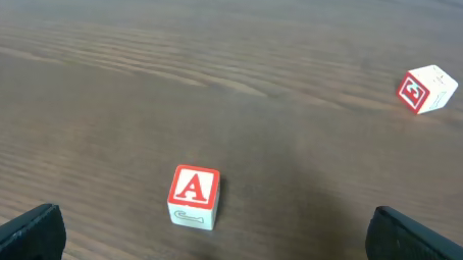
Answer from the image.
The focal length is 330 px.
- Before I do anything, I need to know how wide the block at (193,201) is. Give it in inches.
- 1.3 inches.
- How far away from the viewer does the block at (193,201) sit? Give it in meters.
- 0.212 meters.
